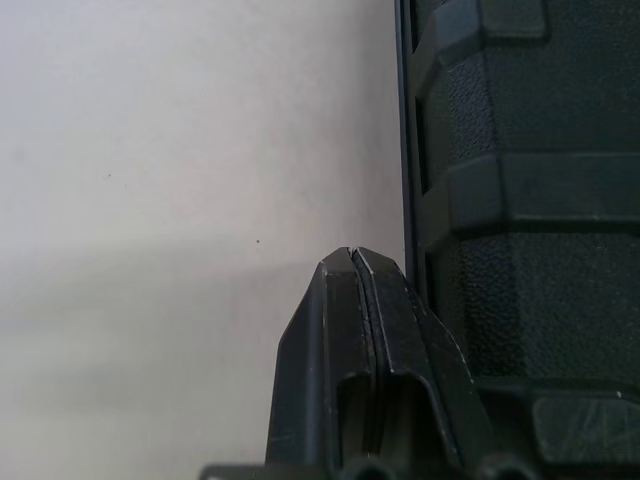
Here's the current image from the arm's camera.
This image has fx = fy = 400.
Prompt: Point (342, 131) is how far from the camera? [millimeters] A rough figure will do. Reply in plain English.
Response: Estimated at 129 millimeters.

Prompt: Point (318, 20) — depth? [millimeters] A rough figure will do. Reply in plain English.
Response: Around 142 millimeters.

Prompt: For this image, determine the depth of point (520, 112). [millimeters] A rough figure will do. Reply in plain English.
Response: Roughly 81 millimeters from the viewpoint.

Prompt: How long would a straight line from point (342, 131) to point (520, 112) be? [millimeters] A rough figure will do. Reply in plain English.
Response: Looks like 60 millimeters.

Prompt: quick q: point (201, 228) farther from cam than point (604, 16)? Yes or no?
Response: Yes.

